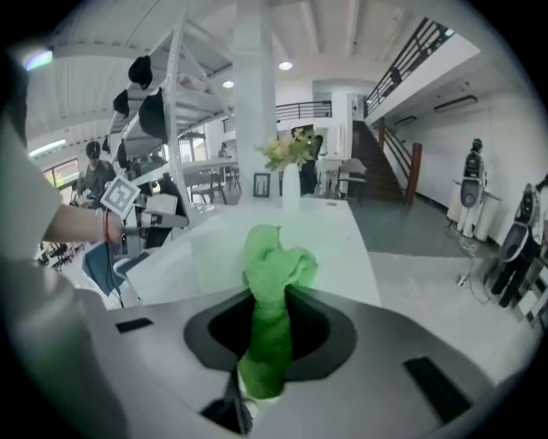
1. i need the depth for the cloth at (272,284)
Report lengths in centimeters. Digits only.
8.5
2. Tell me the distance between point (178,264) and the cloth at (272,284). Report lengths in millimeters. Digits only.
330
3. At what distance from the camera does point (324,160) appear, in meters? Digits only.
2.413
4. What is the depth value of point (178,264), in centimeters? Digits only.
28.2
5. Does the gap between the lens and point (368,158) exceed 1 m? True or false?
True.
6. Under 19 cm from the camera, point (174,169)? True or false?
False.
